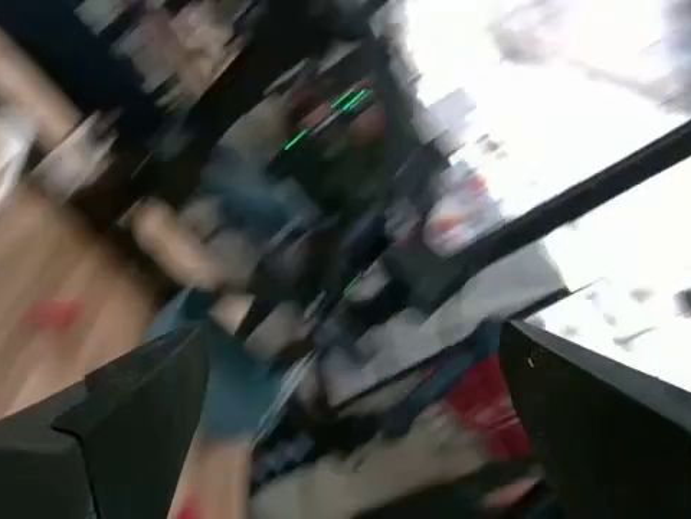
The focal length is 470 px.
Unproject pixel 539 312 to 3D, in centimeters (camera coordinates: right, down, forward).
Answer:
(114.3, 31.2, 283.2)

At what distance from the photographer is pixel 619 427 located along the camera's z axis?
7.3 cm

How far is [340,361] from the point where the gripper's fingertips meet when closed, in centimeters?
36.2

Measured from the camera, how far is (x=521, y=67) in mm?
3370

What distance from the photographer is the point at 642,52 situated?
2.903 m

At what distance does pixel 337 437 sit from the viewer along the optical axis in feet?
2.920

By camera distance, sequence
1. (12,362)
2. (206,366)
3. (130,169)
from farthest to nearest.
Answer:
(130,169) → (12,362) → (206,366)

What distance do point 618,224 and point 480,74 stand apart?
1.400 m

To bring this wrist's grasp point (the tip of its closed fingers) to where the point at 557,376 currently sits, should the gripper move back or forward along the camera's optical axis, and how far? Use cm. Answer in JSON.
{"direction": "back", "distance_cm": 2.3}

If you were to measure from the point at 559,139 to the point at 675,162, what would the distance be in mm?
3078

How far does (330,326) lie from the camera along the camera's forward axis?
45.9 cm

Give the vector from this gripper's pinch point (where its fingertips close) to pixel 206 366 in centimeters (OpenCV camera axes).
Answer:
(-3.5, 0.4, -0.7)

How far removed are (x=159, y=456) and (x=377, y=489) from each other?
3.615m

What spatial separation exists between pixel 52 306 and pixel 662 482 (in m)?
0.545

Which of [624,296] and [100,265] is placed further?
[624,296]

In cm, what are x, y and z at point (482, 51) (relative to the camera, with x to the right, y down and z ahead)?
(97.6, -148.9, 339.9)

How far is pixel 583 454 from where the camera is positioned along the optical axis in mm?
81

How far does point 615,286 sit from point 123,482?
3.427 m

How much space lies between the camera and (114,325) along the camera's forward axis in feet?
1.793

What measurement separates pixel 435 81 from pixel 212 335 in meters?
3.302

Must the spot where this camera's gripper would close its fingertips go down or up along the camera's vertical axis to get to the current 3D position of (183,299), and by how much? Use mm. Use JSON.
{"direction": "down", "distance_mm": 30}

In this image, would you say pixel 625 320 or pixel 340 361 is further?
pixel 625 320

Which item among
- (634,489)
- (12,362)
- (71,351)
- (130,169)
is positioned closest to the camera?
(634,489)

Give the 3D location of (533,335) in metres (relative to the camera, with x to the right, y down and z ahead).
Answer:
(0.038, 0.015, 0.097)

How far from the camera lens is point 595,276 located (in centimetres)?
303.0

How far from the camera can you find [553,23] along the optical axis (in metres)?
3.279

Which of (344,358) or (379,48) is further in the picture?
(379,48)
